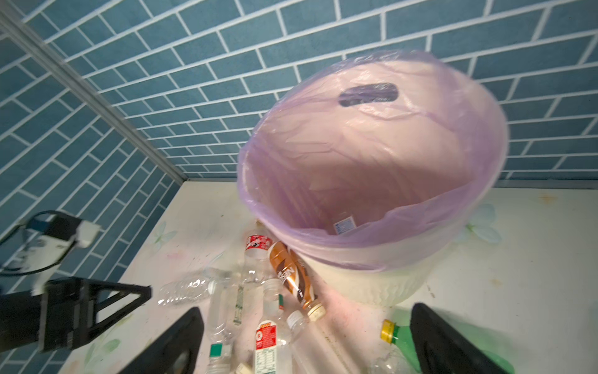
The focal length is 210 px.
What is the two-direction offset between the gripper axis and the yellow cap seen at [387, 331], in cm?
In the gripper's own frame, pointing the fingers straight at the yellow cap seen at [387, 331] calls for a shift of 13 centimetres right and 24 centimetres down.

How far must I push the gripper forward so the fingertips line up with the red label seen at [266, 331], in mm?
172 millimetres or so.

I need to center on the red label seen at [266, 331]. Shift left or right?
Left, as far as I can tell.

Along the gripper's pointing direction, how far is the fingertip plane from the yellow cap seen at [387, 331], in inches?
About 6 inches, forward only.

